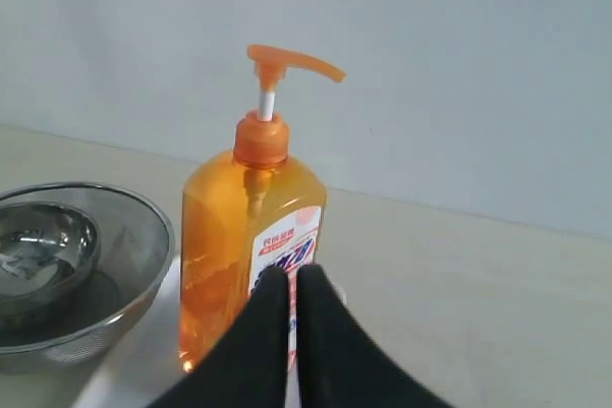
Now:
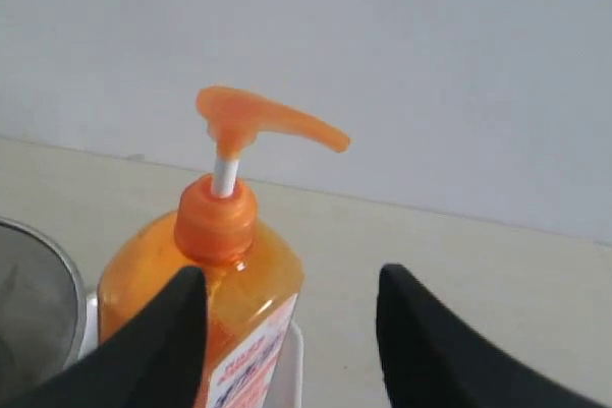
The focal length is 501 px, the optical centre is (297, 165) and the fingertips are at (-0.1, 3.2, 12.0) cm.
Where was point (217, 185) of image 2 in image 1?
[261, 113]
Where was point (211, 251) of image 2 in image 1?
[256, 158]
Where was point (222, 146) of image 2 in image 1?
[263, 81]
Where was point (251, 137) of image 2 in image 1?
[282, 74]
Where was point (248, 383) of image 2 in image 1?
[283, 271]
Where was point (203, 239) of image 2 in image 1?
[251, 150]
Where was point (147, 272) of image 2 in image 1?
[217, 178]
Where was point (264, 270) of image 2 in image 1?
[292, 178]
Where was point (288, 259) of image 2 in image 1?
[312, 180]
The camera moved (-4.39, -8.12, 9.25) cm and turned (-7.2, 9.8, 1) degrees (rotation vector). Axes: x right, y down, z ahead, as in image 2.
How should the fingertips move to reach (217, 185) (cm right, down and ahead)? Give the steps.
Same point in image 1: (261, 113)
Lens distortion: small
With the camera's turn undone = (261, 113) rotated by (7.2, -9.8, -1) degrees = (170, 47)
Shift in y = 47 − 185 = -138 px
Pixels from centre = 47 − 165 = -118 px
Depth = (focal length × move down − pixels from centre × move ahead) / shift = (501 × (-8.12) − (-118) × 9.25) / (-138) = (-4068.12 − (-1091.5)) / (-138) = -2976.62 / (-138) = 21.6 cm
Right of the camera = (x − centre x) × depth / focal length = (217 − 297) × 21.6 / 501 = -3.4 cm
Down from the camera = (y − centre y) × depth / focal length = (185 − 165) × 21.6 / 501 = 0.9 cm
From the fingertips = (right, down, depth) − fingertips = (-3.4, 0.9, 21.6) − (-0.1, 3.2, 12.0) = (-3.3, -2.3, 9.6) cm
Would closing now pinch that exact spot? no
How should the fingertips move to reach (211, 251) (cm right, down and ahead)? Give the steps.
Same point in image 1: (256, 158)
Lens distortion: small
With the camera's turn undone = (256, 158) rotated by (7.2, -9.8, -1) degrees = (166, 95)
Shift in y = 95 − 251 = -156 px
Pixels from centre = 95 − 165 = -70 px
Depth = (focal length × move down − pixels from centre × move ahead) / shift = (501 × (-8.12) − (-70) × 9.25) / (-156) = (-4068.12 − (-647.5)) / (-156) = -3420.62 / (-156) = 21.9 cm
Right of the camera = (x − centre x) × depth / focal length = (211 − 297) × 21.9 / 501 = -3.8 cm
Down from the camera = (y − centre y) × depth / focal length = (251 − 165) × 21.9 / 501 = 3.8 cm
From the fingertips = (right, down, depth) − fingertips = (-3.8, 3.8, 21.9) − (-0.1, 3.2, 12.0) = (-3.7, 0.6, 9.9) cm
Would closing now pinch that exact spot? no
